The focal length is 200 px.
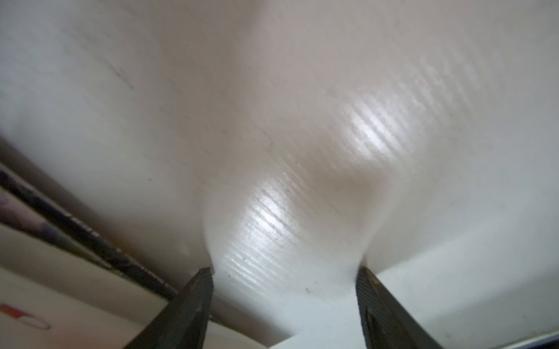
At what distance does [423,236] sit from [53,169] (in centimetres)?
15.2

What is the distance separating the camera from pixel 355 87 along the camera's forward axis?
6.0cm

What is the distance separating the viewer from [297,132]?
0.219ft

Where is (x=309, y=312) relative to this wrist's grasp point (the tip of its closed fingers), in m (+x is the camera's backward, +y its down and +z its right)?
(-0.015, 0.024, 0.014)

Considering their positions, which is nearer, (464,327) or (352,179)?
(352,179)

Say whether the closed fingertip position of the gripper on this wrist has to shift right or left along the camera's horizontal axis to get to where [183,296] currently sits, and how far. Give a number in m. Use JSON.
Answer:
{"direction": "left", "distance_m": 0.042}

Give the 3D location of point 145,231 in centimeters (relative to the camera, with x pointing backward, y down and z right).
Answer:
(-8.8, 2.5, -6.2)

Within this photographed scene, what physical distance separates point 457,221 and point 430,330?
0.08 m

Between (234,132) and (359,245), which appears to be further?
(359,245)

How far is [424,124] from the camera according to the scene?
64mm

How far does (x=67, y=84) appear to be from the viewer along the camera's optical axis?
6.2 cm

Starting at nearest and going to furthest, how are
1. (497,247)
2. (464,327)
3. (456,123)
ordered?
(456,123) → (497,247) → (464,327)

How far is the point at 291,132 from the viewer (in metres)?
0.07

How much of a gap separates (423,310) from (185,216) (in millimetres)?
131

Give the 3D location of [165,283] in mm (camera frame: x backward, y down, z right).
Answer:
(-102, 55, -62)

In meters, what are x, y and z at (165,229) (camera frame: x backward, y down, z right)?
(-0.087, 0.024, -0.053)

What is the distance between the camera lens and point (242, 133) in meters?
0.07

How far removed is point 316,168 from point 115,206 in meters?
0.09

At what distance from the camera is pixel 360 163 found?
71mm

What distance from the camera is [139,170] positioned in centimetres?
7.5

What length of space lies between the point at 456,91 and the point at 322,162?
4.5 centimetres

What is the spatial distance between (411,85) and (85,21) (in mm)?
96

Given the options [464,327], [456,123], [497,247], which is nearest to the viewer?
[456,123]

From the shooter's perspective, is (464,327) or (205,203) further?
(464,327)

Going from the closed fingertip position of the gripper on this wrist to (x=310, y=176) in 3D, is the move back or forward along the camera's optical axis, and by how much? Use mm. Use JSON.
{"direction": "back", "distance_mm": 21}

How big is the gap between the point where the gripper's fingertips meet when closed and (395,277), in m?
0.05

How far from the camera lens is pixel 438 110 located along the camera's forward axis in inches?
2.44
